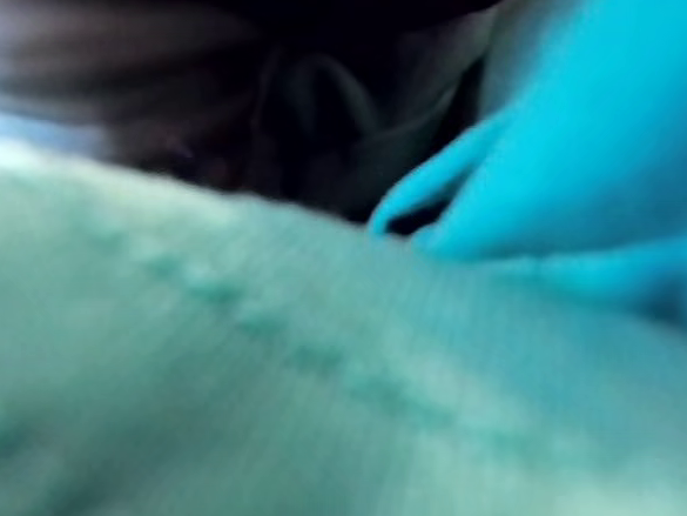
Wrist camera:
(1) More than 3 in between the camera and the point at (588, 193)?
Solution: no
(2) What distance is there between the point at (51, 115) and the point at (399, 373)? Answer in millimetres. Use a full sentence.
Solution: The estimated distance from the point at (399, 373) to the point at (51, 115) is 74 mm.
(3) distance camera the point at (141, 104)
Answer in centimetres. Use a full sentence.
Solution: From the viewpoint of this photo, the point at (141, 104) is 6.5 cm away.
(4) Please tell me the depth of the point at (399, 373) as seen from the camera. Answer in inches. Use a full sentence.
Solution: The point at (399, 373) sits 2.4 in from the camera.
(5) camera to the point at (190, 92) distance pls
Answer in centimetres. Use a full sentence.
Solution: The point at (190, 92) has a depth from the camera of 6.6 cm.
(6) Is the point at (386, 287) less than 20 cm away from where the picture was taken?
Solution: yes
